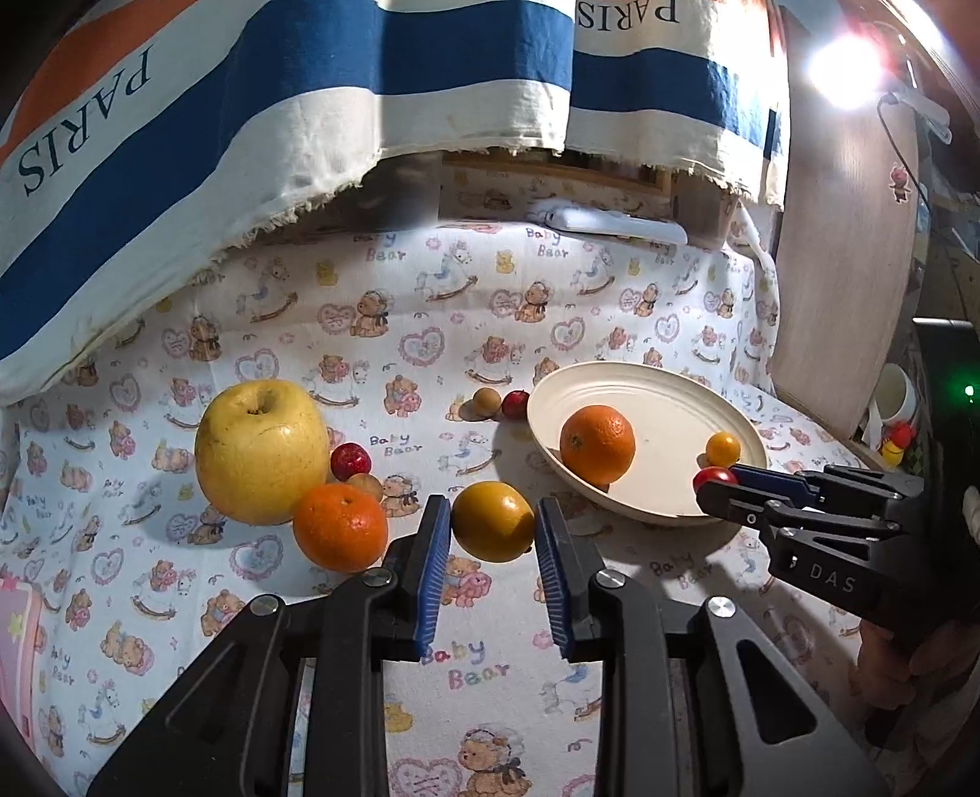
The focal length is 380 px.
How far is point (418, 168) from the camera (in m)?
0.229
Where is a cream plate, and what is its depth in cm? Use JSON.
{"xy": [667, 398], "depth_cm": 32.4}
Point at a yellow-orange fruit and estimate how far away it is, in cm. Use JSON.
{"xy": [493, 520], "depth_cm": 11.7}
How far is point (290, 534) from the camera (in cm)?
19.3
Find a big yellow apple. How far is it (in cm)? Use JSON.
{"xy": [260, 450], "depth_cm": 16.5}
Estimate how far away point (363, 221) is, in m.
0.239
